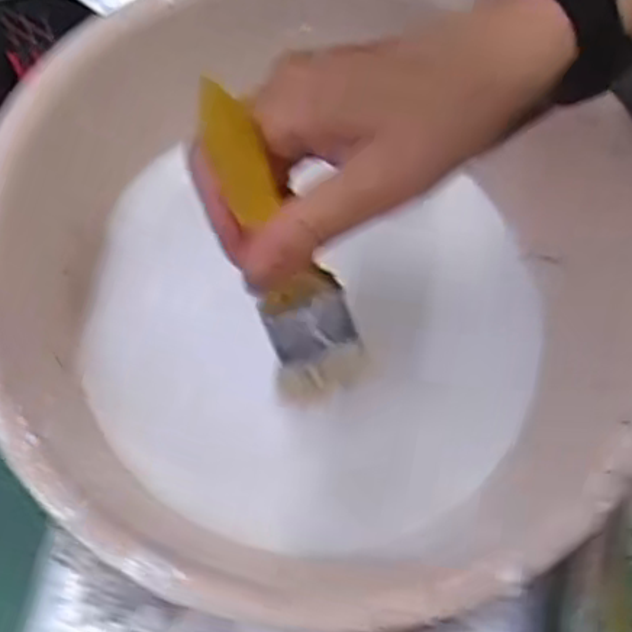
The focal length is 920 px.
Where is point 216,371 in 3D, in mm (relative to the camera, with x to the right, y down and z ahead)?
(-51, 29, 475)

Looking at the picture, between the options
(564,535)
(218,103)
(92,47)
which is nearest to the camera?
(218,103)

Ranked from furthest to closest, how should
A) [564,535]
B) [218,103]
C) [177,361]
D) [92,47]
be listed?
1. [177,361]
2. [92,47]
3. [564,535]
4. [218,103]

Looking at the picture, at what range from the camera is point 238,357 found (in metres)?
0.48

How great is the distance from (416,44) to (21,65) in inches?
10.54

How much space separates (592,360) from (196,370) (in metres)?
0.19

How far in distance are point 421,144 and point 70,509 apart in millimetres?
193

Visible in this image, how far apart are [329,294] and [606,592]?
244 mm

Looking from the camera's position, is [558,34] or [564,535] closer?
[558,34]

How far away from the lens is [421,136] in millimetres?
330

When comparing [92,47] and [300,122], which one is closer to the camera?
[300,122]

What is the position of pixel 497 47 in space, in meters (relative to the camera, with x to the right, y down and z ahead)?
(0.067, -0.099, 0.337)

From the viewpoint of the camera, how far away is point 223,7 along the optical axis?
0.44 meters

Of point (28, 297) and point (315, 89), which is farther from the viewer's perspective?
point (28, 297)

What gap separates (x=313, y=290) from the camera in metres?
0.37

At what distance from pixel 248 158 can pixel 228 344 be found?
0.17 m

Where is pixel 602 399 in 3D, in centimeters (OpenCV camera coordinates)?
(12.0, 3.5, 39.9)

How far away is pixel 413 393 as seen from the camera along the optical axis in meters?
0.48

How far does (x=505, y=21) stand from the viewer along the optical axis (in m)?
0.34

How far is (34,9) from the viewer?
1.756 ft

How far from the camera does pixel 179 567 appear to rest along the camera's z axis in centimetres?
35.8

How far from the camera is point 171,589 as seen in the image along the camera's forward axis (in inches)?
13.85

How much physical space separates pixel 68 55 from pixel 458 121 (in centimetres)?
19.7
